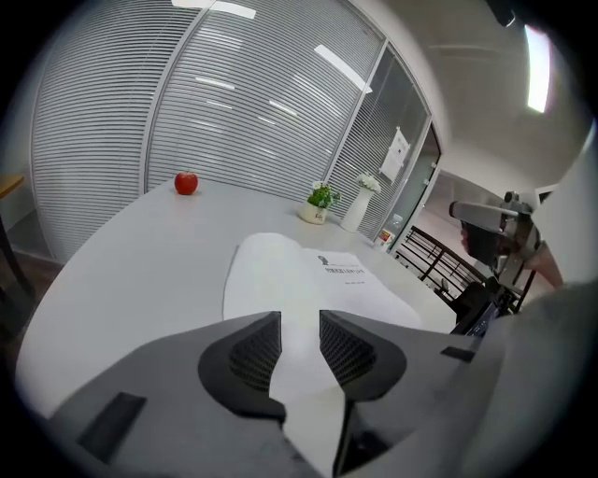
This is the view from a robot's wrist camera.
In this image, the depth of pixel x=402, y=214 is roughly 200.1 cm.
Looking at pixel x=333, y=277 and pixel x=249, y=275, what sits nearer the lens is pixel x=249, y=275.
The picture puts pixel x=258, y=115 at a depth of 59.1 cm.
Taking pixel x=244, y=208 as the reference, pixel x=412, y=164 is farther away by 80.9 cm.
